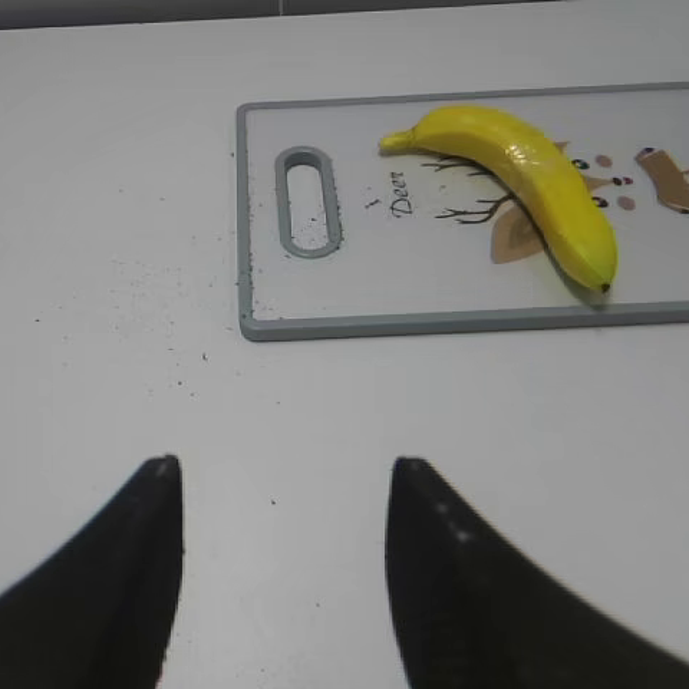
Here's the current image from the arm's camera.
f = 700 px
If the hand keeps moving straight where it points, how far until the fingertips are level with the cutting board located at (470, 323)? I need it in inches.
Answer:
11.1
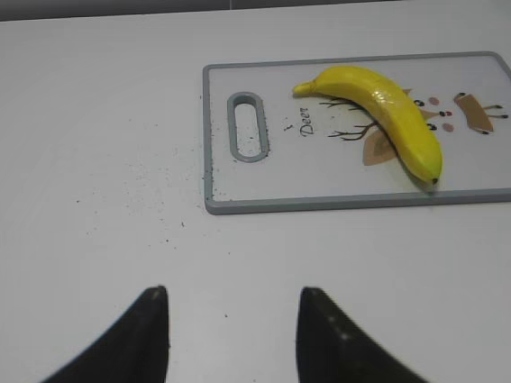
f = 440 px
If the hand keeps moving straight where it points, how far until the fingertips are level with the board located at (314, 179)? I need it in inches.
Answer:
12.1
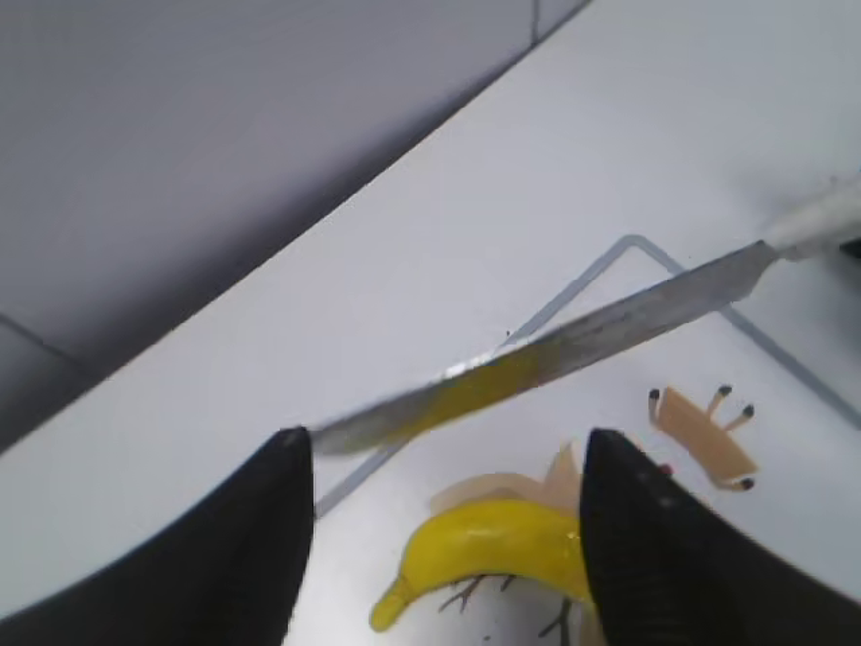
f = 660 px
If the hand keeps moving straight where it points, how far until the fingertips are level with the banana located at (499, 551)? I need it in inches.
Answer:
6.0
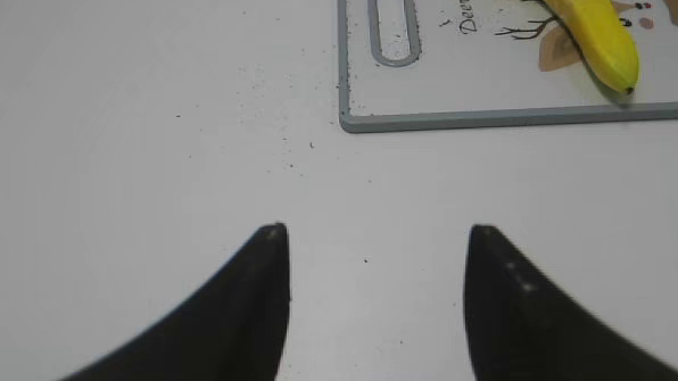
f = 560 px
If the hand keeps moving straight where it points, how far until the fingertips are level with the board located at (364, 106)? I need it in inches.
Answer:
11.7
